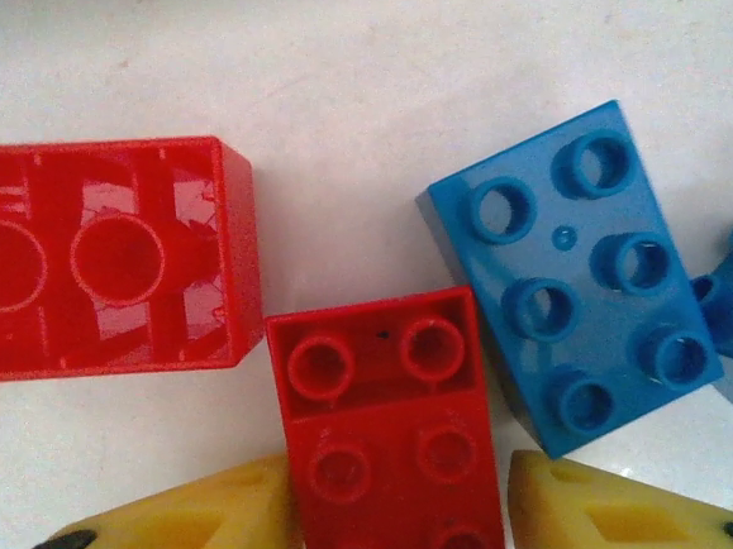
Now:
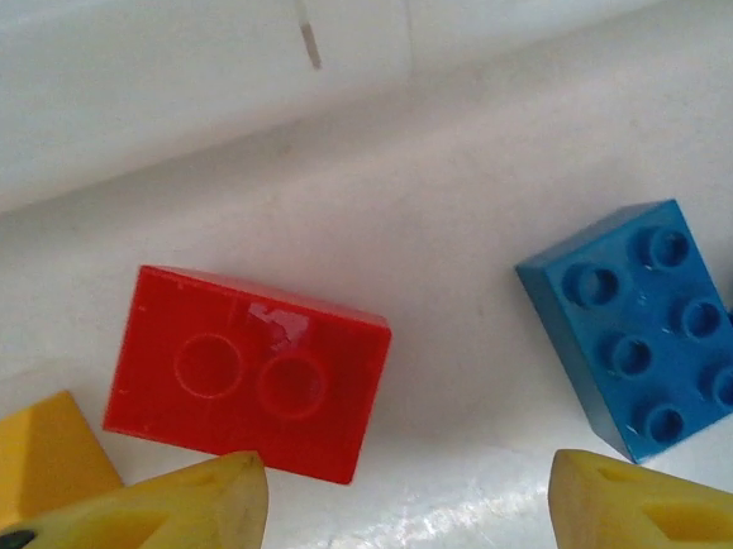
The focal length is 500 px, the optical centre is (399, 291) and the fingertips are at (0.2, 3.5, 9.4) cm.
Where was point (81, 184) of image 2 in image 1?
out of view
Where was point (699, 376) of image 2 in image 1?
[638, 342]
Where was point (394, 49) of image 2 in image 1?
out of view
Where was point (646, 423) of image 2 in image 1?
[563, 401]
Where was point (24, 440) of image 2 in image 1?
out of view
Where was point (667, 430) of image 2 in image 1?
[592, 413]
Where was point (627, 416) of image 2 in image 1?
[538, 391]
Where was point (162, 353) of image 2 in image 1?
out of view
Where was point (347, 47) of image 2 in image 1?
out of view
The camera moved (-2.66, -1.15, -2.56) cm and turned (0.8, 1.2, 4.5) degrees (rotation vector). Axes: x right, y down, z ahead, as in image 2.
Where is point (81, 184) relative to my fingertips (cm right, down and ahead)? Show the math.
Same point in image 1: out of view, so can't triangulate
Depth ~ 8.2 cm
Right of the camera = (x - centre x) * depth / focal length = (81 - 399) * 8.2 / 500 = -5.2 cm
Down from the camera = (y - centre y) * depth / focal length = (184 - 291) * 8.2 / 500 = -1.8 cm
Offset = (right, down, depth) - fingertips = (-5.2, -1.8, 8.2) - (0.2, 3.5, 9.4) = (-5.4, -5.3, -1.2) cm
Between the fingers? no
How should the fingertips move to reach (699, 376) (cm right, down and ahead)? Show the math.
Same point in image 1: (638, 342)
Lens distortion: small
Without the rotation = (638, 342) rotated by (-0.8, -1.2, -4.5) degrees = (629, 330)
Parallax in x = 629 - 699 = -70 px
Pixels from centre = 629 - 399 = 230 px
Depth = (focal length * move right - pixels from centre * move ahead) / parallax = (500 * (-2.66) - 230 * (-2.56)) / (-70) = (-1330 - (-588.8)) / (-70) = -741.2 / (-70) = 10.6 cm
Right of the camera = (x - centre x) * depth / focal length = (699 - 399) * 10.6 / 500 = 6.4 cm
Down from the camera = (y - centre y) * depth / focal length = (376 - 291) * 10.6 / 500 = 1.8 cm
Offset = (right, down, depth) - fingertips = (6.4, 1.8, 10.6) - (0.2, 3.5, 9.4) = (6.2, -1.7, 1.2) cm
Between the fingers? no
